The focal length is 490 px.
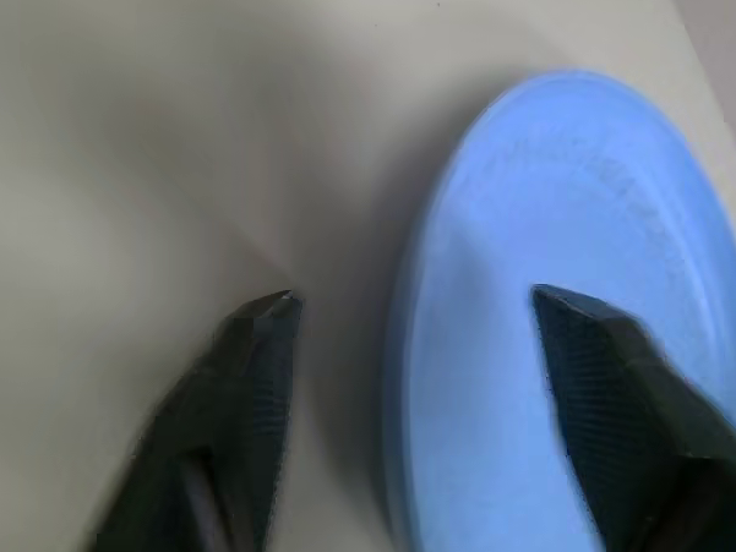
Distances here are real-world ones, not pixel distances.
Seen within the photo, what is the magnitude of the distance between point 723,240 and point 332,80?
0.614 ft

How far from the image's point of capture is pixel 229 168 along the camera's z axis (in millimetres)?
99

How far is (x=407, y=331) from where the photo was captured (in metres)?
0.097

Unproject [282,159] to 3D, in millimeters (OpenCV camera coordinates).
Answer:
(-19, -26, 107)

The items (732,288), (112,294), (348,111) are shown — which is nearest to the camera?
(112,294)

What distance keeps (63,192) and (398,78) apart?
0.297ft

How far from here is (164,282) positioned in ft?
0.287

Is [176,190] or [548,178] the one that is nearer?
[176,190]

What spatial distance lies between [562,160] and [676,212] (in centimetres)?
7.6

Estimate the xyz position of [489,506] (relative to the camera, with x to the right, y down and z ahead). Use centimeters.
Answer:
(2.6, 5.0, 10.5)

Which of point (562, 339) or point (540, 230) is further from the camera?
point (540, 230)

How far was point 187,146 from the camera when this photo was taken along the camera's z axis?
95 mm

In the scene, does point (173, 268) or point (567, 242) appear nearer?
point (173, 268)

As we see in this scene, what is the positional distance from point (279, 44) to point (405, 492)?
101 mm

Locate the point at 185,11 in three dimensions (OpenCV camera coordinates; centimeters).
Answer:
(-3.8, -5.5, 10.0)

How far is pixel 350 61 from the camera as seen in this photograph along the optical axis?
0.409 feet

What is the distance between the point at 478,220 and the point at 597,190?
0.075 metres

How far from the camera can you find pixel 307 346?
100 millimetres

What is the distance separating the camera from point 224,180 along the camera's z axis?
0.098 m

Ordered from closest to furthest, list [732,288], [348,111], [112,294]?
[112,294] < [348,111] < [732,288]

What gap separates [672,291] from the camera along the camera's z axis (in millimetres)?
204

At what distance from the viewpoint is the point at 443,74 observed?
15.0cm

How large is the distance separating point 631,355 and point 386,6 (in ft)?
0.382
